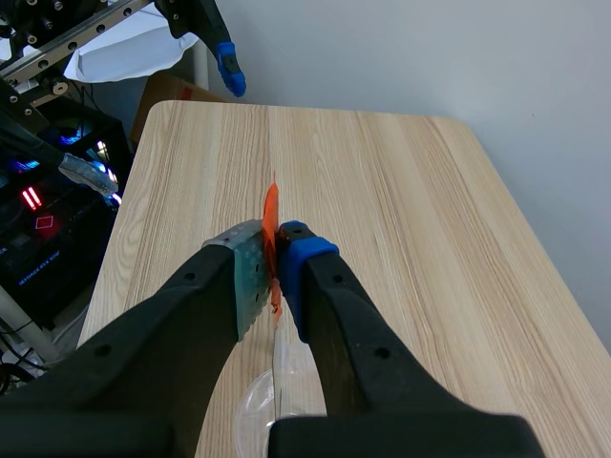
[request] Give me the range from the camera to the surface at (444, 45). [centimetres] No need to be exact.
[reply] It's 66 centimeters away.
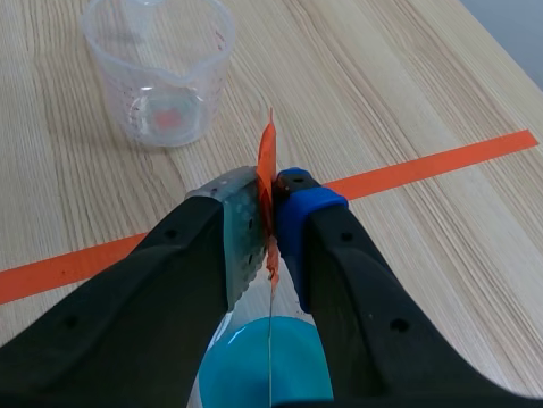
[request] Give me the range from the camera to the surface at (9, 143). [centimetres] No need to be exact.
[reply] It's 32 centimeters away.
